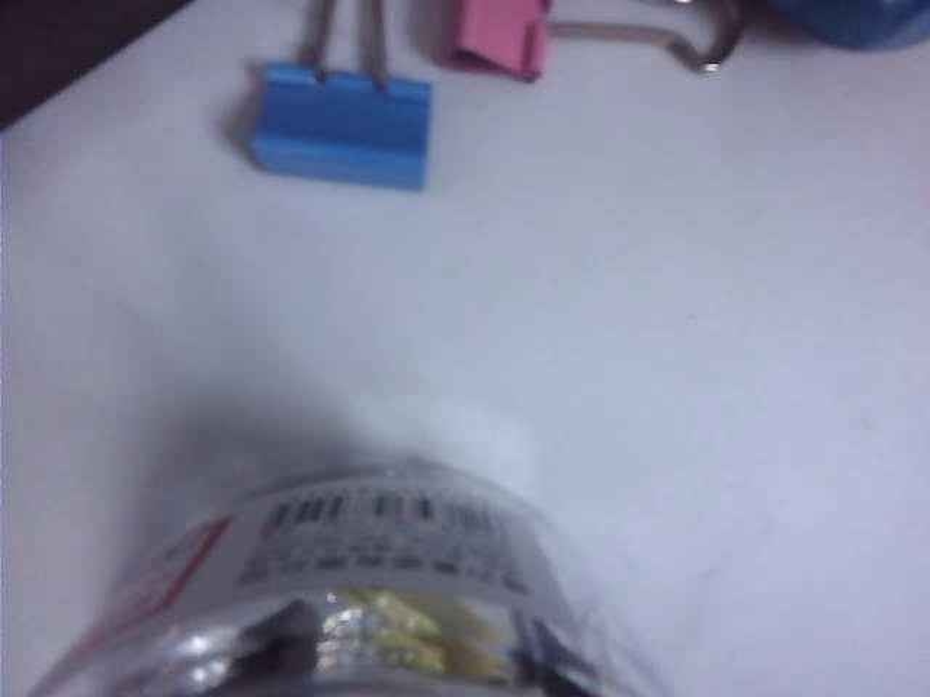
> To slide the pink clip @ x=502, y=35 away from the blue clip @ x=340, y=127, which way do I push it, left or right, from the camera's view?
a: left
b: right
b
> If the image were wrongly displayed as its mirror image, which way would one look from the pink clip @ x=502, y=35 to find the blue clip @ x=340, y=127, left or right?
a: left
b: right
b
